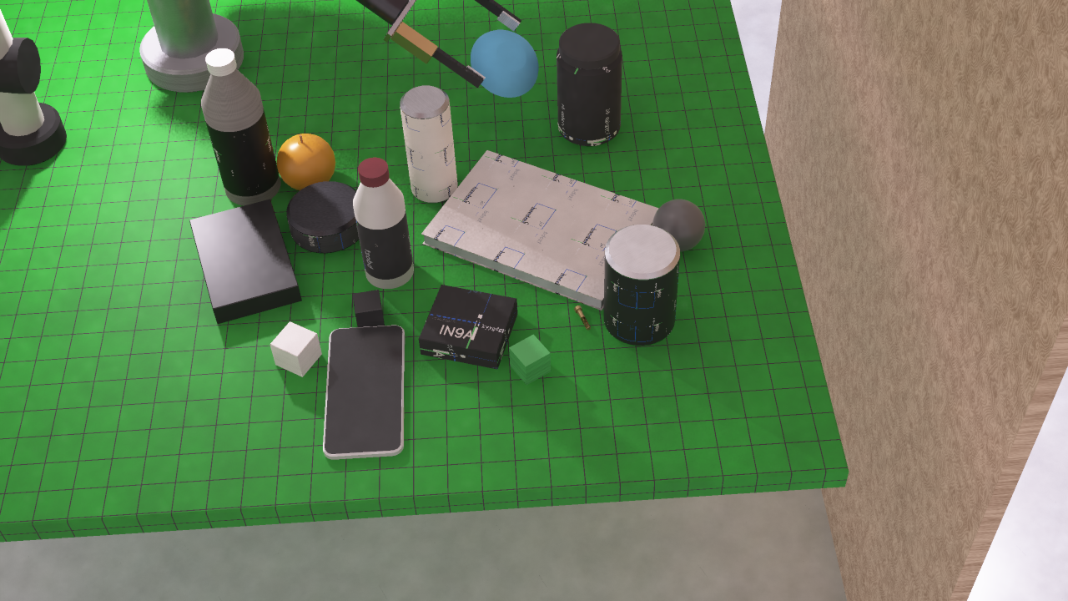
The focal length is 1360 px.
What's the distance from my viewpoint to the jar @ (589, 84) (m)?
1.52 m
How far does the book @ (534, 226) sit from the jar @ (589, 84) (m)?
0.17 m
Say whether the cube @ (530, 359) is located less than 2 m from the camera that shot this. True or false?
true
